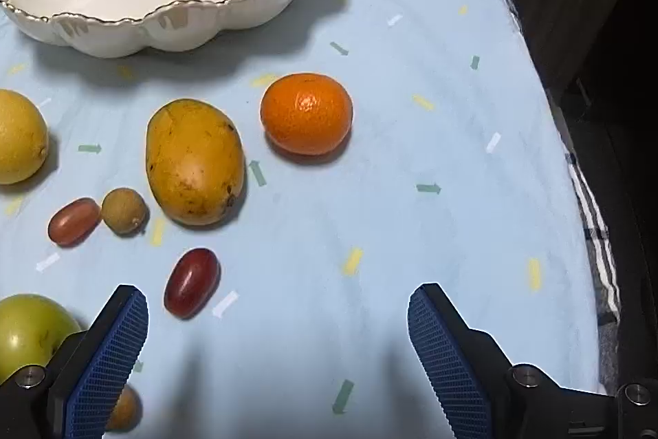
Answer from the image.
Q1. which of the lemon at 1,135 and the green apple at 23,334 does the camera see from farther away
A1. the lemon

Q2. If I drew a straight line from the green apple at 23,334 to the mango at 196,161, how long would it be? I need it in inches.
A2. about 4 inches

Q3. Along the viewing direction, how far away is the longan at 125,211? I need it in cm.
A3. about 20 centimetres

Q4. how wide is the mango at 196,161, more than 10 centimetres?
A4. no

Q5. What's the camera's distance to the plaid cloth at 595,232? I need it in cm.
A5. about 20 centimetres

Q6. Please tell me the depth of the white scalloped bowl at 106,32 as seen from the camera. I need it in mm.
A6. about 214 millimetres

